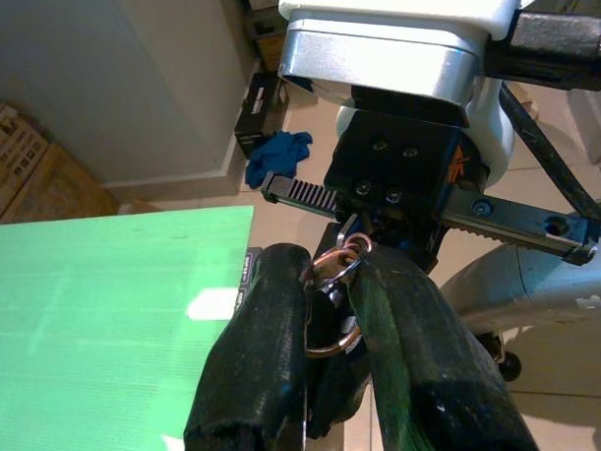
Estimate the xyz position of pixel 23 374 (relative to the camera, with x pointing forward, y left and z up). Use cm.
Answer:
(37.9, 26.4, -14.2)

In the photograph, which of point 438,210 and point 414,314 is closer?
point 414,314

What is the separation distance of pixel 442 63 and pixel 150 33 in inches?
35.44

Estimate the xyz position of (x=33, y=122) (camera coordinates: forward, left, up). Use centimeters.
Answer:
(96.0, 64.6, 24.9)

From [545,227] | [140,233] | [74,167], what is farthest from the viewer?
[74,167]

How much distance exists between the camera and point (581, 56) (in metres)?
0.083

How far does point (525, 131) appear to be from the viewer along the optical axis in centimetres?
13.2

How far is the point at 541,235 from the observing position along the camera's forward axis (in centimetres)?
11.3

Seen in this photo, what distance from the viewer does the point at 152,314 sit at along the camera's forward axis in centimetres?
37.8

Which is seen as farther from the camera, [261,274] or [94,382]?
[94,382]

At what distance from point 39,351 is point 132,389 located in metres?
0.123

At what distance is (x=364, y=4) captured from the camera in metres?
0.083

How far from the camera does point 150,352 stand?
1.170 feet

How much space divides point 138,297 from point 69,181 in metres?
0.781

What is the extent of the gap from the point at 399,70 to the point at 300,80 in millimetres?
25

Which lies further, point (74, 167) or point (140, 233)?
point (74, 167)

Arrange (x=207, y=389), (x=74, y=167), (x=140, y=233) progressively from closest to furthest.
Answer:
(x=207, y=389)
(x=140, y=233)
(x=74, y=167)

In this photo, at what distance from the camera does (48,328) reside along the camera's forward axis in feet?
1.321

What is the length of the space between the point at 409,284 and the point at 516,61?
0.057 meters

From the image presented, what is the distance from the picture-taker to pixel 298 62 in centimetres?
9.1

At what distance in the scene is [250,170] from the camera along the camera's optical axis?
1.107m

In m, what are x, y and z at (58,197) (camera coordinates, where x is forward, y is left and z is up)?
(0.990, 0.603, 0.070)

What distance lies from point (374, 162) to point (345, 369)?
6.7 cm
